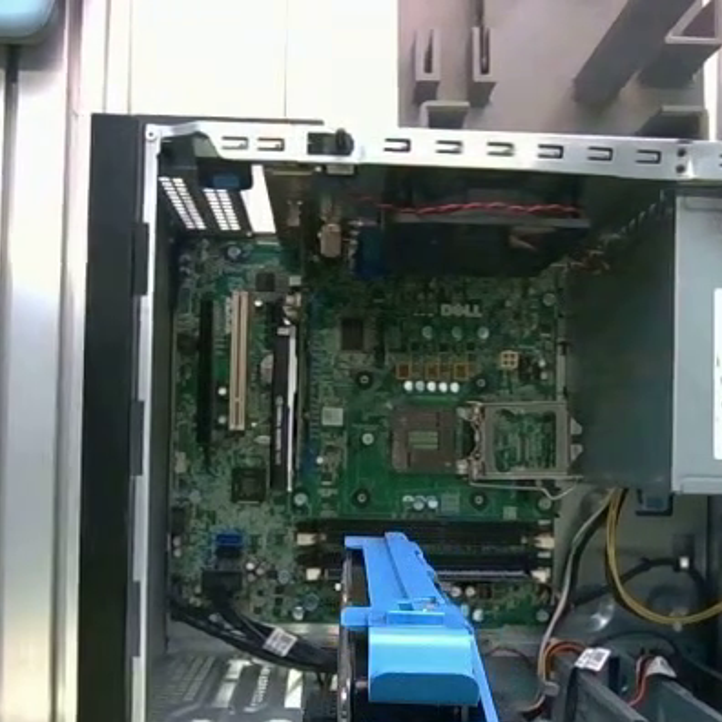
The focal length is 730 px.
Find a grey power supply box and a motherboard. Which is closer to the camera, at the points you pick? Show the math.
Grey power supply box: at (708, 392), depth ≈ 32.7 cm
Motherboard: at (350, 405), depth ≈ 46.1 cm
Comparison: 32.7 < 46.1
Answer: grey power supply box
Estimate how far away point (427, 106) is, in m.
0.438
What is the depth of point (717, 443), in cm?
32.7
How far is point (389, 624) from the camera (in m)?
0.130
